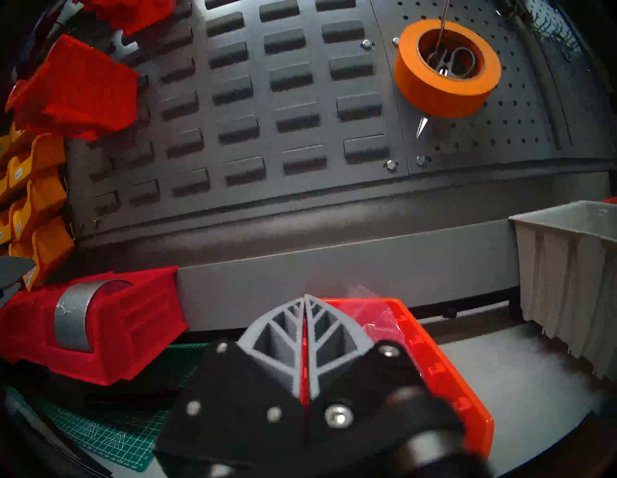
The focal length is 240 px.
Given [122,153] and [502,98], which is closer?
[502,98]

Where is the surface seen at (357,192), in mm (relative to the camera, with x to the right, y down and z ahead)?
(64, -54, 284)

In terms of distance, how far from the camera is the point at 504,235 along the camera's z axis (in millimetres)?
236

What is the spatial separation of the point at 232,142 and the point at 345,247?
0.615ft

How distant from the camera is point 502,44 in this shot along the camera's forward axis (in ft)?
0.775

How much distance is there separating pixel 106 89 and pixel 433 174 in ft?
1.384

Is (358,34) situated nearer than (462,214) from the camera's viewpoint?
Yes

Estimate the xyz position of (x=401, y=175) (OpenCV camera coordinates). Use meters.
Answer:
(0.116, -0.075, 0.274)

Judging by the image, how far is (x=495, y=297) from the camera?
0.342m

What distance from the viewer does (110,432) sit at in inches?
7.37

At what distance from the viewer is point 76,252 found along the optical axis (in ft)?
1.141

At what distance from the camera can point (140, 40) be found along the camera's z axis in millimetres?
271

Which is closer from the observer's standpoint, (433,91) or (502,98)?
(433,91)

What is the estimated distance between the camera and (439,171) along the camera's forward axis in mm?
274

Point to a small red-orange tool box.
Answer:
(445, 366)

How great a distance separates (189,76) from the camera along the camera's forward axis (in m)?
0.275

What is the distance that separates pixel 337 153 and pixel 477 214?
0.207m

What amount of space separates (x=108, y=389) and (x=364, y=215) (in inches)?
17.54
